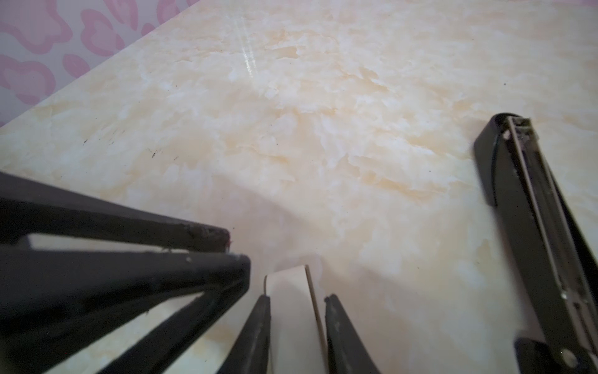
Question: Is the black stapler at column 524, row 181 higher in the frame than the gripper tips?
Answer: Yes.

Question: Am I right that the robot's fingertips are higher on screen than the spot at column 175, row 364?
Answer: Yes.

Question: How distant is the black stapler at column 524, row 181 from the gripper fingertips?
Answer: It's 153 mm.

